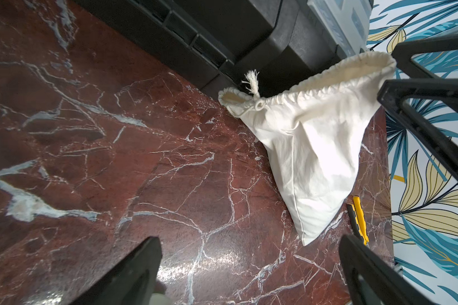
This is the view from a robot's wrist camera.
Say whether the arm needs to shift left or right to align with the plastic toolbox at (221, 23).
Left.
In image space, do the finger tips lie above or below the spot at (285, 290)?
Above.
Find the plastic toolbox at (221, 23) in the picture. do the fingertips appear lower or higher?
Lower.
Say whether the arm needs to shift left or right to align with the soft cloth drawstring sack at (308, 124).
Right.
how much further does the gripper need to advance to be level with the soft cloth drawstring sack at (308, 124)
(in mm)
110 mm.
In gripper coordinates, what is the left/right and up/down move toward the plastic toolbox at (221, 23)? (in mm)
24 mm left; 97 mm up.
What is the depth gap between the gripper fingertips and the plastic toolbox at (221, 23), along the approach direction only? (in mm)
118 mm.
